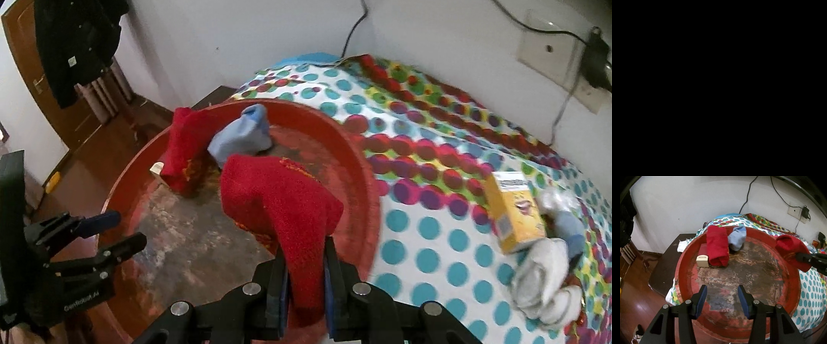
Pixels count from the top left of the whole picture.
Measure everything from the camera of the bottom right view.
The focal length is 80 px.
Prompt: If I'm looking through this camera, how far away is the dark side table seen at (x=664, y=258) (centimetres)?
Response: about 42.4 centimetres

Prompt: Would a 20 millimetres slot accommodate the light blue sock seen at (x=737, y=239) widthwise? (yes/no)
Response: no

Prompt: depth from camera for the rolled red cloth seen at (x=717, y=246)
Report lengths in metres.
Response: about 0.173 metres

